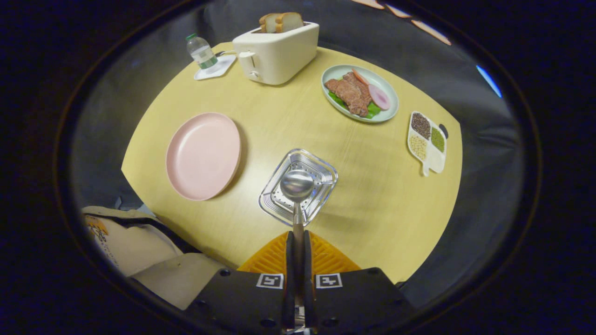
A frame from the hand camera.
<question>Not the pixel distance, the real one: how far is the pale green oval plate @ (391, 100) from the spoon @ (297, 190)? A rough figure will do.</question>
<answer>36 cm</answer>
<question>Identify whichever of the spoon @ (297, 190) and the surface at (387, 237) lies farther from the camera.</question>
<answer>The surface at (387, 237)</answer>
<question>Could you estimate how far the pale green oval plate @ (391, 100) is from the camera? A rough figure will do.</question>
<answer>30 cm</answer>
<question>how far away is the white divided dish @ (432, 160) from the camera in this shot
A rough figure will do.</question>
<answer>28 cm</answer>
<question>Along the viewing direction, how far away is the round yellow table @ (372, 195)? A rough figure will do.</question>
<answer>29 cm</answer>
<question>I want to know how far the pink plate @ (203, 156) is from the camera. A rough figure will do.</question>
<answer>30 cm</answer>
